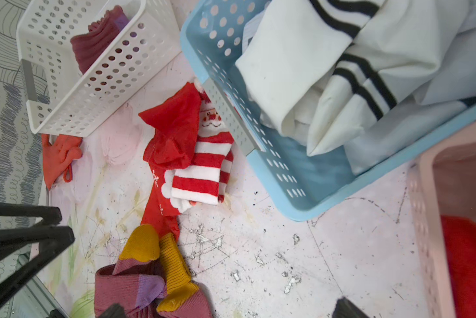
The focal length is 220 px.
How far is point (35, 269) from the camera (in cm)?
17.2
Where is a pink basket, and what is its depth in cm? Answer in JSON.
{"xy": [475, 178], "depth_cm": 17.3}
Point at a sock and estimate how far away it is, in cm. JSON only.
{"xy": [391, 60], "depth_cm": 14.7}
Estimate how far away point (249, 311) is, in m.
0.266
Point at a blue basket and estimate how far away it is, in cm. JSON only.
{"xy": [306, 183], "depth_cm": 23.0}
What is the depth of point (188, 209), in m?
0.313
